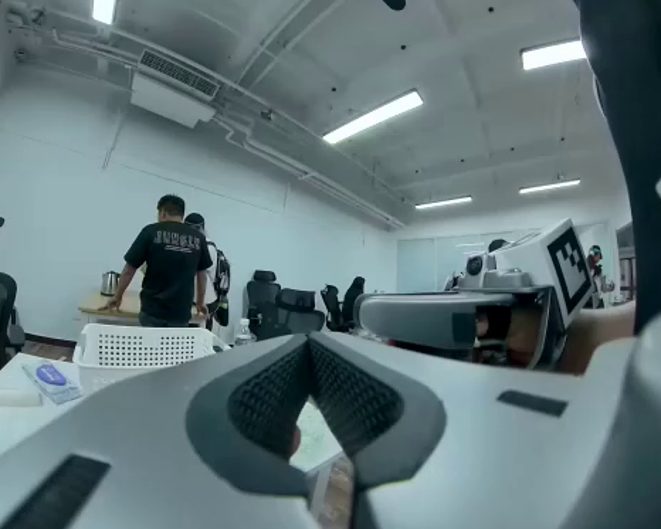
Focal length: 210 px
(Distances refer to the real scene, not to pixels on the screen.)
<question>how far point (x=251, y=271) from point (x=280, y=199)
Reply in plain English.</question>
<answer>As the crow flies, point (x=251, y=271) to point (x=280, y=199) is 1.32 m.</answer>
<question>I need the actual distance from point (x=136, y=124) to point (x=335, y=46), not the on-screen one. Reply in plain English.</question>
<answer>The real-world distance between point (x=136, y=124) and point (x=335, y=46) is approximately 2.68 m.</answer>
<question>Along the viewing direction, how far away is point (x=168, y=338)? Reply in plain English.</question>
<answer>Seen from the camera, point (x=168, y=338) lies at a depth of 0.55 m.</answer>
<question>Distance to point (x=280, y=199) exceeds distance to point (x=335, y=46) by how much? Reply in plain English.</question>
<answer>From the viewpoint, point (x=280, y=199) is farther than point (x=335, y=46) by approximately 1.77 m.</answer>
